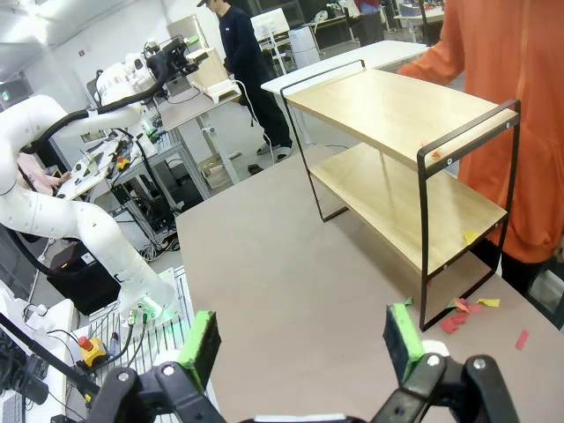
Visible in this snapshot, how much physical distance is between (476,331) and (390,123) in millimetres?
388

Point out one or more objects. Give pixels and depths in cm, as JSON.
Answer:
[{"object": "shelf", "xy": [391, 110], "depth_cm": 42.5}]

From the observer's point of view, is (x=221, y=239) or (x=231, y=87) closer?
(x=221, y=239)

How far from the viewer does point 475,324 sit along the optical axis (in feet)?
1.554

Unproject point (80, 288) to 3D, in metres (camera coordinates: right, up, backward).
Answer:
(-1.534, -0.531, -2.065)

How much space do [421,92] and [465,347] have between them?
0.433m

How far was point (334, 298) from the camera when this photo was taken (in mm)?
631

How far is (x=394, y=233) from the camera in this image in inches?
19.36

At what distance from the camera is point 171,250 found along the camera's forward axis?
253.9 cm

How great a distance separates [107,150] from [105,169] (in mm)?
582

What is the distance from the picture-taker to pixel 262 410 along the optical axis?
49.4 cm

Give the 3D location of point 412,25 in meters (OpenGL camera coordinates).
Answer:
(1.596, 2.339, -3.084)

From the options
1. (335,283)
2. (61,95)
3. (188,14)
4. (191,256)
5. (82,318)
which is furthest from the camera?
(188,14)

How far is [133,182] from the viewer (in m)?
2.482

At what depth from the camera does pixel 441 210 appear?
49.3 cm

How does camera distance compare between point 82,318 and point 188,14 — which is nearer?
point 82,318

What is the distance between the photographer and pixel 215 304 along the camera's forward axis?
28.43 inches

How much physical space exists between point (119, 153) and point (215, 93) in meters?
1.054
